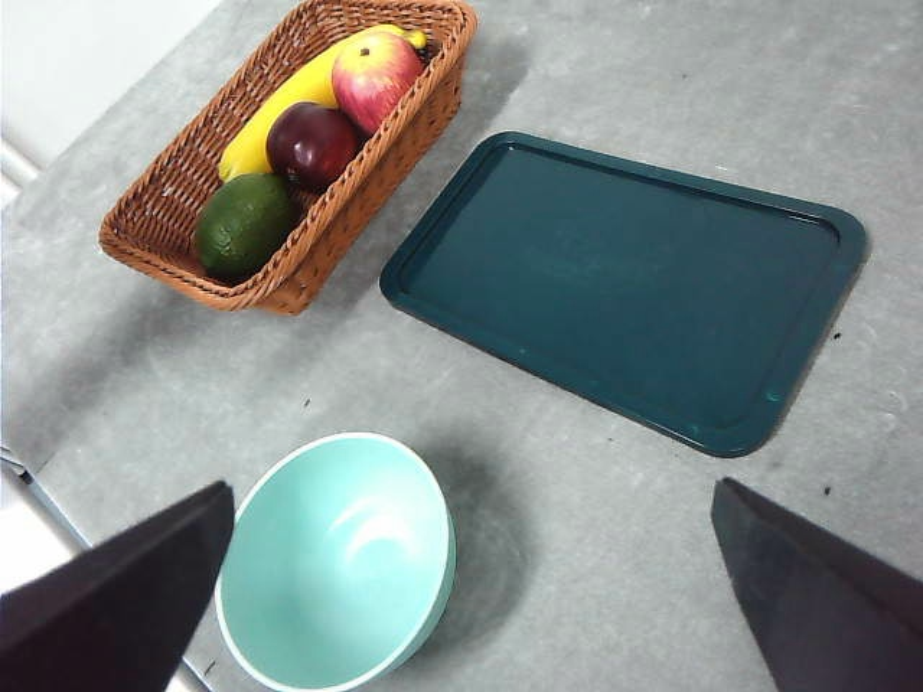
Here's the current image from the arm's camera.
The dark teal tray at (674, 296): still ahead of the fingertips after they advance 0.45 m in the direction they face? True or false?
False.

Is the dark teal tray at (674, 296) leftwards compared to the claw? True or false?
False.

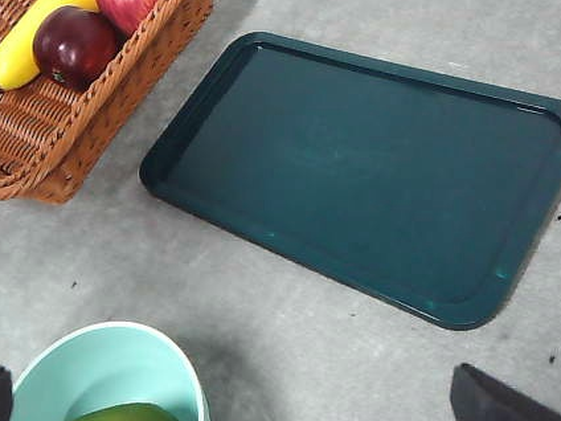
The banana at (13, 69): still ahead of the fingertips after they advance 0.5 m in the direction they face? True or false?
False.

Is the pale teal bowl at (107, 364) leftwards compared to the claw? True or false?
True.

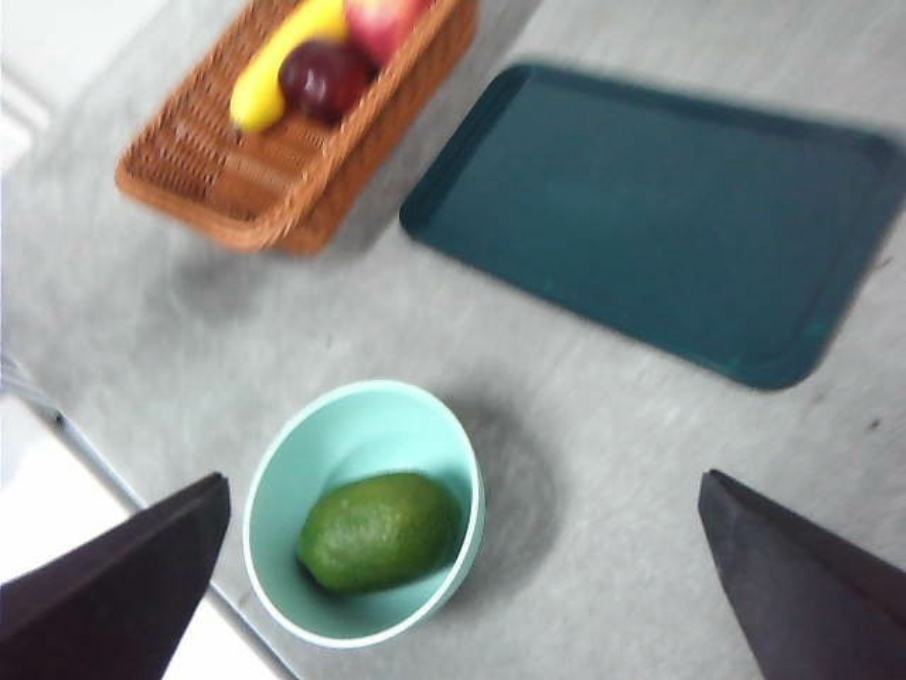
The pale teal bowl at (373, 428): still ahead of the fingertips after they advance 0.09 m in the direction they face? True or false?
True.

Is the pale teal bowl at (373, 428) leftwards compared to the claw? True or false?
True.

